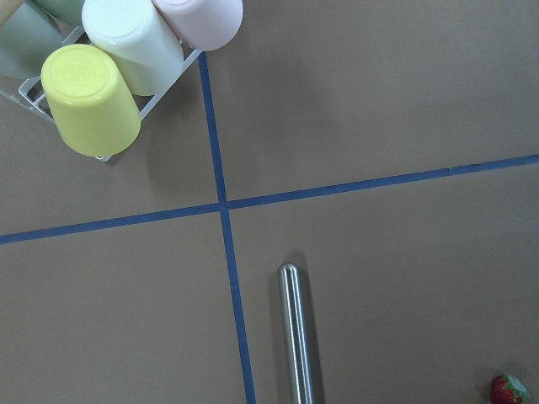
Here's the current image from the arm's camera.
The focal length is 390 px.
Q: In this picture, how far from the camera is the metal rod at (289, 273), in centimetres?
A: 42.6 cm
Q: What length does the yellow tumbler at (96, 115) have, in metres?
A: 0.099 m
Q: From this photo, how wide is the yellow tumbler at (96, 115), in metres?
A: 0.064 m
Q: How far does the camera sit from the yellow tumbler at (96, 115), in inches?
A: 12.5 in
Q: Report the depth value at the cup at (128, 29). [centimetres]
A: 30.9 cm
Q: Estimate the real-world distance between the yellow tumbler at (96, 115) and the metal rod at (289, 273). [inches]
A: 9.6 in
